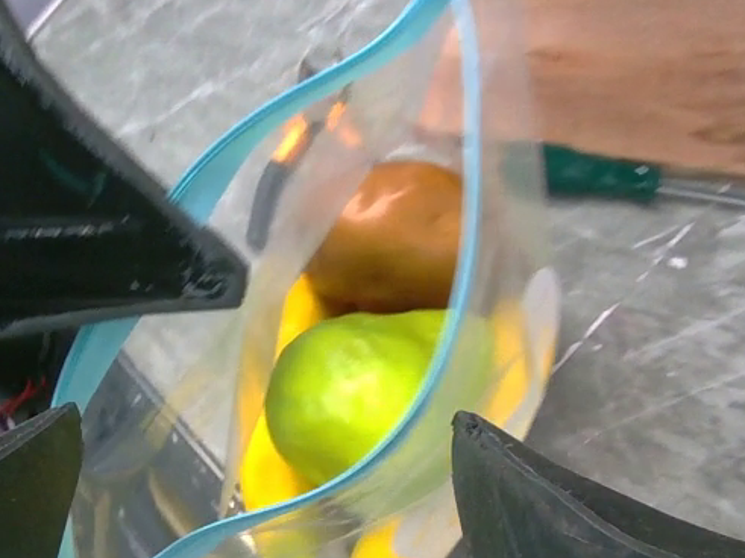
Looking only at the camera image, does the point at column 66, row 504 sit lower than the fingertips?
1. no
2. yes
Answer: 2. yes
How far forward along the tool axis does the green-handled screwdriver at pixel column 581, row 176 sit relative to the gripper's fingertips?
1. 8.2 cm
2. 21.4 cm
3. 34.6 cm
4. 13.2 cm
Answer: 2. 21.4 cm
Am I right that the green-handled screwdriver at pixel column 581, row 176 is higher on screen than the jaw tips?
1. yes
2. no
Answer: 1. yes
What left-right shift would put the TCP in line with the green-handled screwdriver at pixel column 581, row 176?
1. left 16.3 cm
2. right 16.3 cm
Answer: 2. right 16.3 cm
